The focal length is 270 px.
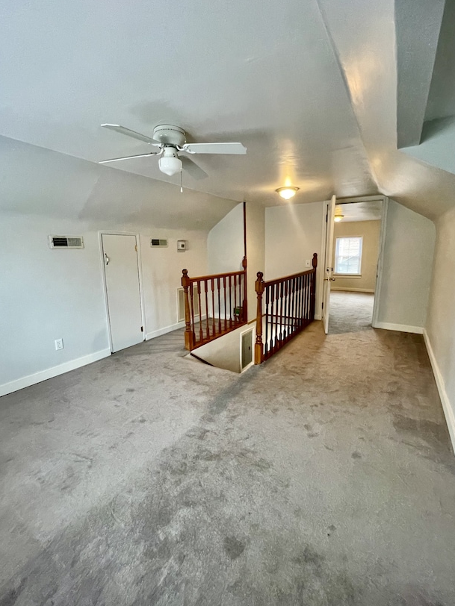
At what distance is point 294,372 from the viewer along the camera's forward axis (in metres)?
3.00

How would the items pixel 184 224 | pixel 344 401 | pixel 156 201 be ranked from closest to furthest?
pixel 344 401 → pixel 156 201 → pixel 184 224

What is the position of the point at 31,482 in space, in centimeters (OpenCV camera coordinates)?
(-121, 111, 167)

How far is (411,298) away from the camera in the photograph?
421 centimetres

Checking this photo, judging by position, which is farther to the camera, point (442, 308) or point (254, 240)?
point (254, 240)

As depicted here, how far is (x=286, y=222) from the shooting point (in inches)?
201

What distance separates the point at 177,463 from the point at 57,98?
2261 mm

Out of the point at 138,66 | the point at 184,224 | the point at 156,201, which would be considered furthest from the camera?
the point at 184,224

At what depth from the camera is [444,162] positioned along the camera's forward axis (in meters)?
1.58

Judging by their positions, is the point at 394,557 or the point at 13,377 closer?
the point at 394,557

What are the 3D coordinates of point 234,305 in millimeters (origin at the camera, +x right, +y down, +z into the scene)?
(123, 41, 5054)

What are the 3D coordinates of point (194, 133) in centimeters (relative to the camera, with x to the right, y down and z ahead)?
(-24, -123, 190)

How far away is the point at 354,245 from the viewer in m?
8.16

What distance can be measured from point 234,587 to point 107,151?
9.41 ft

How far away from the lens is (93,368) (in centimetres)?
323

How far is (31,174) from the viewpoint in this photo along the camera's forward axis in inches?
90.4

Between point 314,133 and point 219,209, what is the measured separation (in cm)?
279

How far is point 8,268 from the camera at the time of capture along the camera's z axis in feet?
8.57

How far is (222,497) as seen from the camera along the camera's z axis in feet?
5.03

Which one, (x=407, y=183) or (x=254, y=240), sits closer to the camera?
(x=407, y=183)

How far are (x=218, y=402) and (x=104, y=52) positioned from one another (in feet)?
7.94

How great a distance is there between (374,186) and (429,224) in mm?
1089

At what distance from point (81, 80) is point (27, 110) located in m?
0.52
